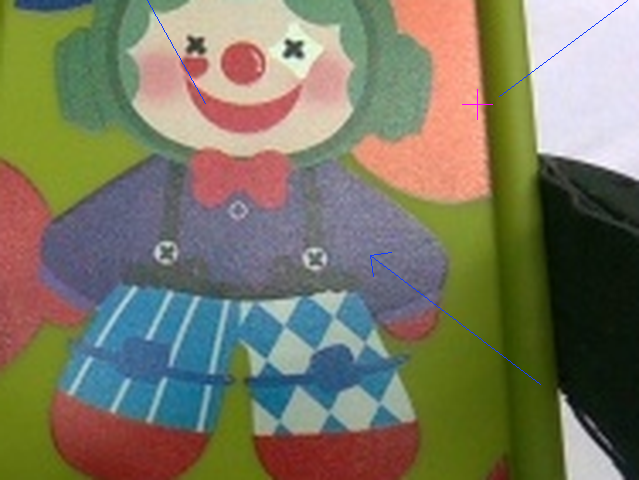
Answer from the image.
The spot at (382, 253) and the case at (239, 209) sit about two centimetres from each other.
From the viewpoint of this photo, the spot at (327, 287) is nine centimetres away.
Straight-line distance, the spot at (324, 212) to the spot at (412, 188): one centimetre.
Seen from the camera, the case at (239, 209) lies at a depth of nine centimetres.
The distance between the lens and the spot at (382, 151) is nine centimetres.
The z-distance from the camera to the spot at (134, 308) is eight centimetres.
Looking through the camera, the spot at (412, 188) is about nine centimetres away.
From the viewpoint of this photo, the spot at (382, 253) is nine centimetres away.
